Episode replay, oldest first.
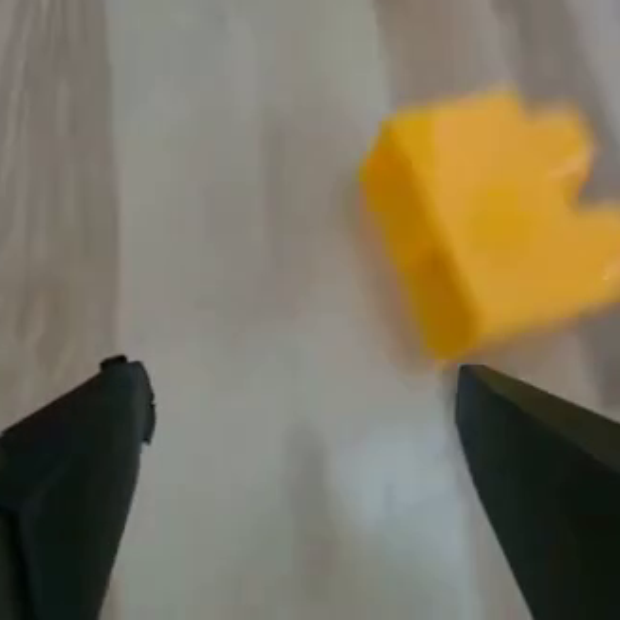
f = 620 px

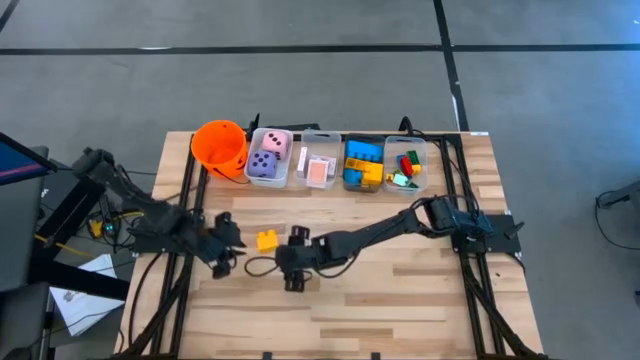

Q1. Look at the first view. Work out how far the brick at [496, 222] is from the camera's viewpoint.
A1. 15.2 centimetres or so.

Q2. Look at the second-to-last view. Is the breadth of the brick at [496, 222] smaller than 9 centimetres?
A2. yes

